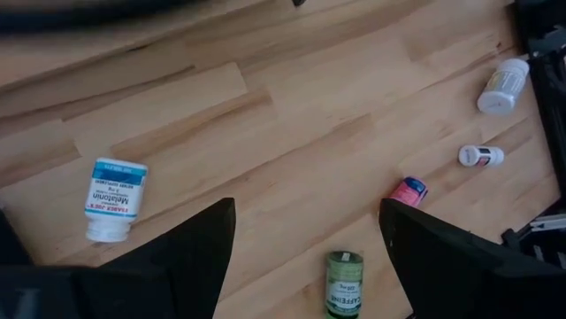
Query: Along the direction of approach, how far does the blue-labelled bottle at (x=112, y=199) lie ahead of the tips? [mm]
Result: The blue-labelled bottle at (x=112, y=199) is 162 mm ahead.
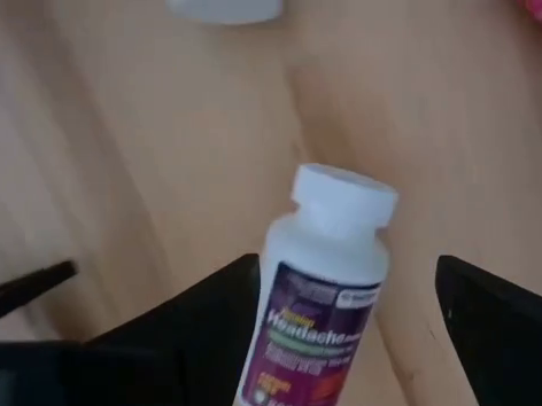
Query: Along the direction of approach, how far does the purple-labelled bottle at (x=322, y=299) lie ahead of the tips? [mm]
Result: The purple-labelled bottle at (x=322, y=299) is 45 mm ahead.
